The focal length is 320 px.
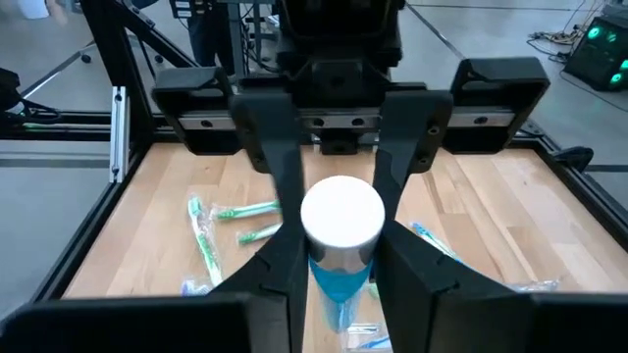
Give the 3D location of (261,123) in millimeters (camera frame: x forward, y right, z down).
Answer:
(146, -23, -23)

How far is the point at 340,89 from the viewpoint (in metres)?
0.16

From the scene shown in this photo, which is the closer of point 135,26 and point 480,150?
point 480,150

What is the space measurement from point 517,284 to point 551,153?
0.990 feet

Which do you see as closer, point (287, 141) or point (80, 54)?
point (287, 141)

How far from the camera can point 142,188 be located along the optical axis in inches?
19.22

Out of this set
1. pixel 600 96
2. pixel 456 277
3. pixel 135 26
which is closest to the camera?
pixel 456 277

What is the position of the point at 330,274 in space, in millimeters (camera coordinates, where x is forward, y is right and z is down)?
(95, 5, 30)

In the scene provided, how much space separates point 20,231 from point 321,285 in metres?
1.83

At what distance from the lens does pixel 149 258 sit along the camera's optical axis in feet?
1.30

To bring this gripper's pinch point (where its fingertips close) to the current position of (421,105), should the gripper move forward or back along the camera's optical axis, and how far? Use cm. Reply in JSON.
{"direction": "forward", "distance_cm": 2.8}

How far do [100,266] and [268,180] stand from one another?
0.814 ft

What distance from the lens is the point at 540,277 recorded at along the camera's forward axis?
15.64 inches

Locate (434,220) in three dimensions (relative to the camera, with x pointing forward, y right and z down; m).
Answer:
(0.462, 0.177, 0.067)

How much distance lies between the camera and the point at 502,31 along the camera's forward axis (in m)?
3.72

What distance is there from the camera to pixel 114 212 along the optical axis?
455 millimetres

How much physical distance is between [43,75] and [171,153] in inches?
110.30

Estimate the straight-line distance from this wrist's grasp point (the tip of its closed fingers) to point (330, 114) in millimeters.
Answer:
75

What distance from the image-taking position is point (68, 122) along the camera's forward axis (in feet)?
1.92

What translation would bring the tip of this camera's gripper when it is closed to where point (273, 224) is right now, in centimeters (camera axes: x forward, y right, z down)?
(33.6, -6.5, 5.1)

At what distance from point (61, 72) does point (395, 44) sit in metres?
3.28

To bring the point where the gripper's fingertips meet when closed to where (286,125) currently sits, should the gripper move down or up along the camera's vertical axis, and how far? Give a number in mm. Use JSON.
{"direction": "up", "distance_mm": 41}

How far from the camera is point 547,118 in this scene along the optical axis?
2.43 metres

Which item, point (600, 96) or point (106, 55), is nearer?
point (106, 55)

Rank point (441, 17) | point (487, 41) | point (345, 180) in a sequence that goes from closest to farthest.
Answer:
point (345, 180) < point (487, 41) < point (441, 17)

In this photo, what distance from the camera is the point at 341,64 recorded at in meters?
0.15

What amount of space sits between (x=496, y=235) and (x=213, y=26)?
6.019 feet
